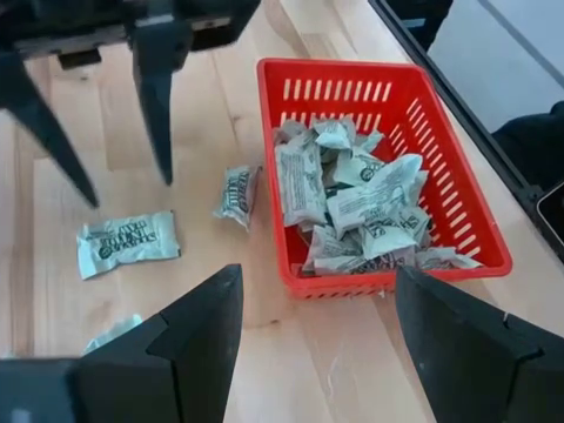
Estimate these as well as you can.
<question>In the camera image, if the gripper moves a little to the right, is it moving toward or away from the packet located at (x=131, y=240)?</question>
<answer>away from</answer>
<question>If I push the packet located at (x=131, y=240) from its right side, will it move toward the centre or away from the centre of the photo?</question>
<answer>away from the centre</answer>
